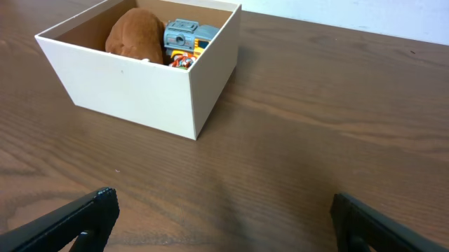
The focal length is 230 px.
(1) to point at the brown plush toy how must the gripper move in left right and up down
Solution: Left: 12.1 cm; up: 4.7 cm
(2) How far should I advance the hand so its fingertips are level with the brown plush toy?
Solution: 25.6 cm
